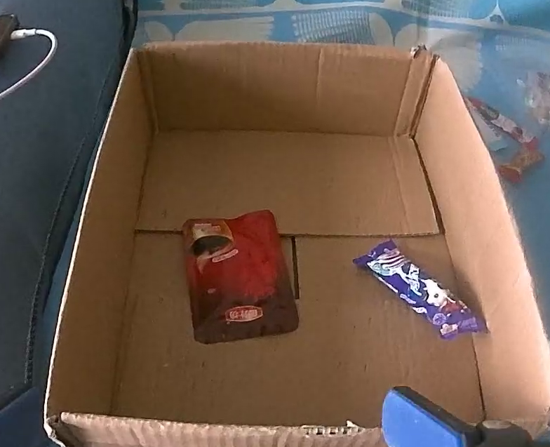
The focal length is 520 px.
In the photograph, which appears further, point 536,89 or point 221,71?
point 536,89

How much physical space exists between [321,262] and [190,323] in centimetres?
11.8

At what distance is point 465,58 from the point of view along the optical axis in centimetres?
65.6

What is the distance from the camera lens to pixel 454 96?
0.42 metres

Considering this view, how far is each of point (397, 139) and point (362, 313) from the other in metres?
0.21

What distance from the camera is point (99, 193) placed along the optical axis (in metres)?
0.35

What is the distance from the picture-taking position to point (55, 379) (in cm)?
24.8

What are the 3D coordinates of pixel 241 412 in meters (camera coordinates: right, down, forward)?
(-0.021, 0.129, 0.342)

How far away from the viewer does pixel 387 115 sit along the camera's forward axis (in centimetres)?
50.6

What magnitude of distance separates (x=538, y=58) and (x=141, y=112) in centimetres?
55.8

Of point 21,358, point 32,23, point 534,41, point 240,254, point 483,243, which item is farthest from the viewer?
point 534,41

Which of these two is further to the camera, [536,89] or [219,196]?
[536,89]

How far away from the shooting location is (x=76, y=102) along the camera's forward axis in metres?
0.48

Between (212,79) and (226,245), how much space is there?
162 mm

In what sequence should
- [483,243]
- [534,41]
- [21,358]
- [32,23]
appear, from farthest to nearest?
[534,41] > [32,23] > [483,243] > [21,358]

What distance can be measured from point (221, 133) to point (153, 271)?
0.563 ft

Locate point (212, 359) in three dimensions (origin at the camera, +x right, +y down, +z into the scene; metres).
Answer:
(-0.045, 0.098, 0.367)

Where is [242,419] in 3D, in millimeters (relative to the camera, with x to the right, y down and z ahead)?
(-21, 133, 340)

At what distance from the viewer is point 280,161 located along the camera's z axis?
0.50 meters

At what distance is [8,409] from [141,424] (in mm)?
138

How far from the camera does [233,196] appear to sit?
1.531 ft

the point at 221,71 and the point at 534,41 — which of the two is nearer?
the point at 221,71

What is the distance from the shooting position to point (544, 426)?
245 millimetres
